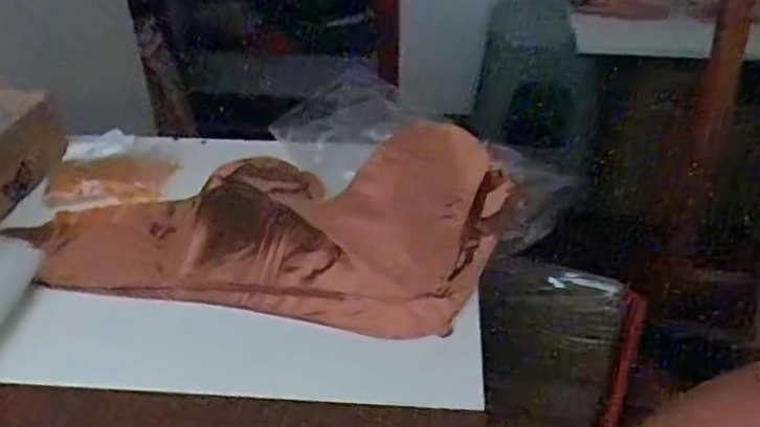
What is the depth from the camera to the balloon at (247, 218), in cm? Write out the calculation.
Edges: (56, 215), (479, 281)
Actual span parallel to the image plane ~ 39.1 cm
Apparent span = sqrt((479 - 56)**2 + (281 - 215)**2) = 428 px
Focal length ~ 670 px
Distance from the camera = focal length * actual span / apparent span = 670 * 39.1 / 428 = 61.2 cm
